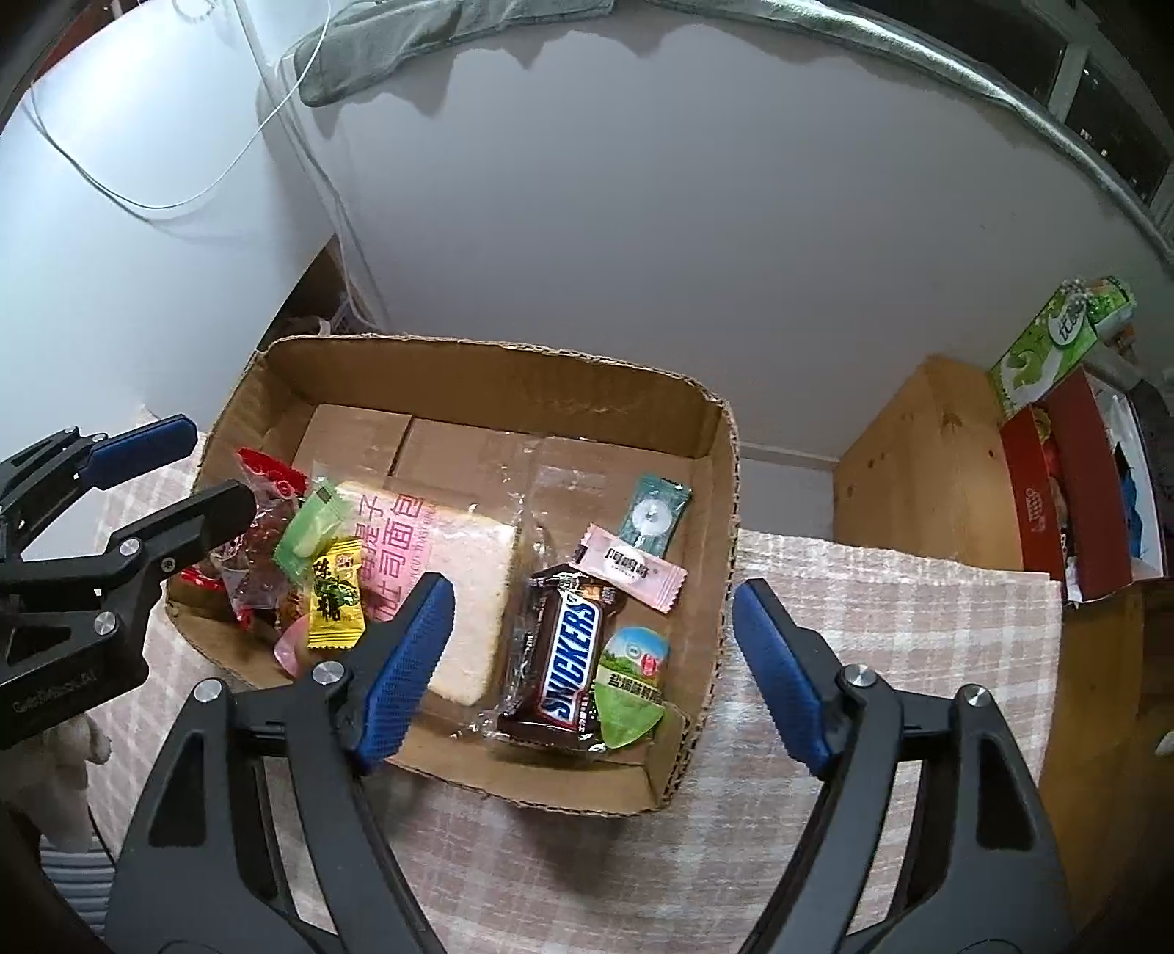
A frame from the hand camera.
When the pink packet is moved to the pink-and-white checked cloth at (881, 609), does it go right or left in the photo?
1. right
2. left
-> 1
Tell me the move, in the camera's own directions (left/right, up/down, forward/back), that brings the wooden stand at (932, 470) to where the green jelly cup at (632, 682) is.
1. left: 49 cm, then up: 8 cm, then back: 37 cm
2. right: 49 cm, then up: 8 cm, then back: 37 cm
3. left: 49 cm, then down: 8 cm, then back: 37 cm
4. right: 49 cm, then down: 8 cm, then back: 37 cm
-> 3
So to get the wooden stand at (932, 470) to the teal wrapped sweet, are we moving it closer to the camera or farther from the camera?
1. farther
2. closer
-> 2
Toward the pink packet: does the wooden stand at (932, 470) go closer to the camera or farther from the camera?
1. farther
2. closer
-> 2
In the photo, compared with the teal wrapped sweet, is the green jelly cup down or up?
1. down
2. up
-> 1
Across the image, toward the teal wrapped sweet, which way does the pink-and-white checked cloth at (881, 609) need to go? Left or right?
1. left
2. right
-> 1
